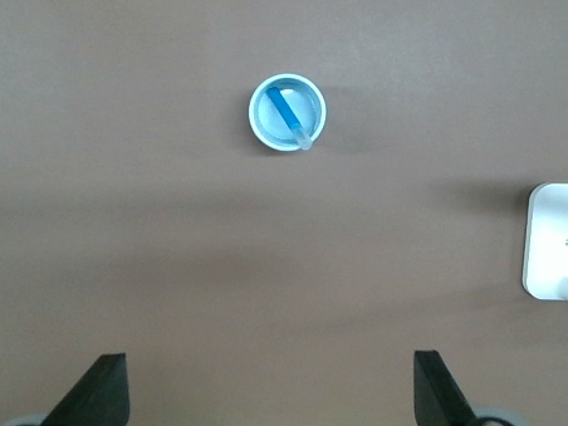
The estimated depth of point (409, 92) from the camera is 64.9 cm.
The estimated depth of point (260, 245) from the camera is 69.6 cm.
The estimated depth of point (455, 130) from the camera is 65.7 cm.
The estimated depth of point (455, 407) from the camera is 11.7 cm.
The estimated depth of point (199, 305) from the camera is 71.5 cm.
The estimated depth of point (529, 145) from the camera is 65.9 cm.
